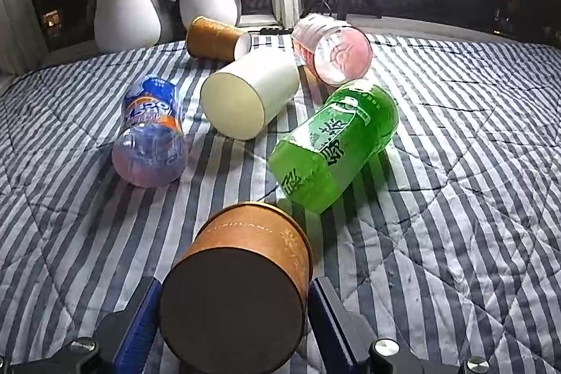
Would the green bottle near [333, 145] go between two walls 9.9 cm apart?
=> Yep.
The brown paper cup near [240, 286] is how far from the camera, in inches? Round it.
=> ~4 in.
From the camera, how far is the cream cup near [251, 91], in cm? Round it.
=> ~28 cm.
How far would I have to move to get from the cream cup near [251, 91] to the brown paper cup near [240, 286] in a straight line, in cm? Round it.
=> ~23 cm.
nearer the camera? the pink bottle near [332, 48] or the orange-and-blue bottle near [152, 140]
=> The orange-and-blue bottle.
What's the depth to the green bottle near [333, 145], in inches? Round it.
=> ~8 in.
